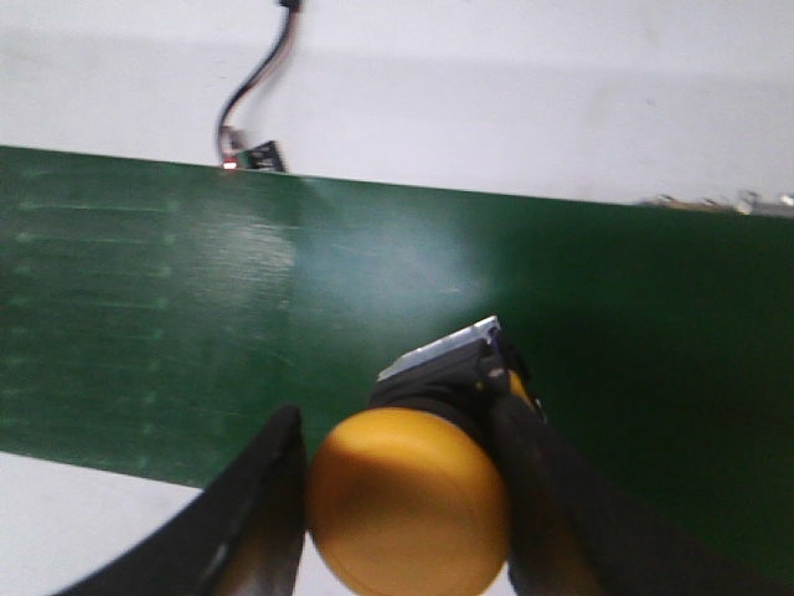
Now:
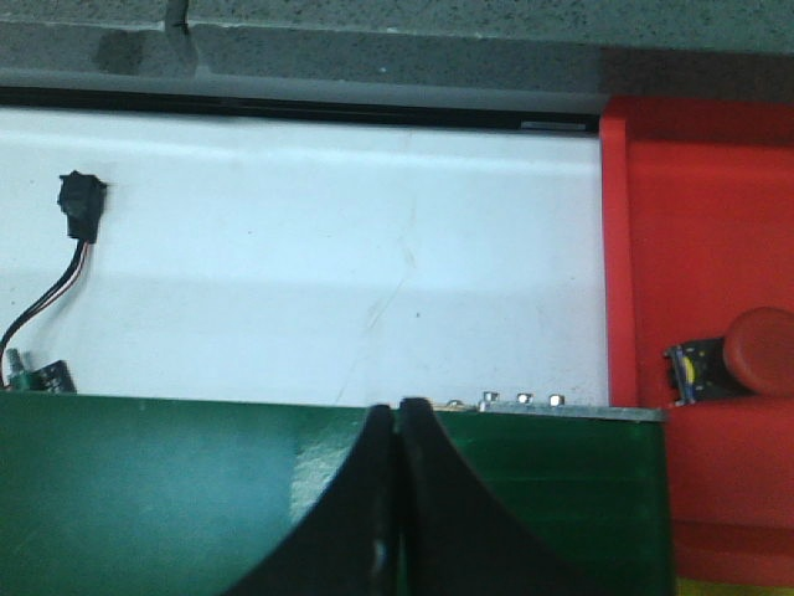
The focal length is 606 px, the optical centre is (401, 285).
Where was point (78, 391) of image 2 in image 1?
[291, 172]
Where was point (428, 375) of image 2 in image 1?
[653, 171]
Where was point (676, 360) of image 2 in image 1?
out of view
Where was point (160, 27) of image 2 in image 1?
out of view
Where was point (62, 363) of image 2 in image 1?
[274, 143]
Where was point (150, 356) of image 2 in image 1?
[360, 139]
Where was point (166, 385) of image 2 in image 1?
[377, 169]
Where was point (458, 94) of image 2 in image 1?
out of view
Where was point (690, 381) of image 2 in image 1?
out of view
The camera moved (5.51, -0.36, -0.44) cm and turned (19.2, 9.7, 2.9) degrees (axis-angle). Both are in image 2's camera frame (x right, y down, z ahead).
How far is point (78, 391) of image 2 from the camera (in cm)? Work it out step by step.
Same point in image 1: (291, 172)
Lens distortion: small
Without the rotation = (291, 172) rotated by (-19.2, -9.7, -2.9) degrees = (180, 386)
Disparity in x = 180 - 78 = 102 px
Pixels from centre = 180 - 401 = -221 px
Depth = (focal length * move right - pixels from centre * move ahead) / disparity = (606 * 5.51 - (-221) * (-0.44)) / 102 = (3339.06 - 97.24) / 102 = 3241.82 / 102 = 31.8 cm
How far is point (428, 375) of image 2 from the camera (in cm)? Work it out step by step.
Same point in image 1: (653, 171)
Lens distortion: small
Without the rotation = (653, 171) rotated by (-19.2, -9.7, -2.9) degrees = (537, 368)
Disparity in x = 537 - 428 = 109 px
Pixels from centre = 537 - 401 = 136 px
Depth = (focal length * move right - pixels from centre * move ahead) / disparity = (606 * 5.51 - 136 * (-0.44)) / 109 = (3339.06 - (-59.84)) / 109 = 3398.9 / 109 = 31.2 cm
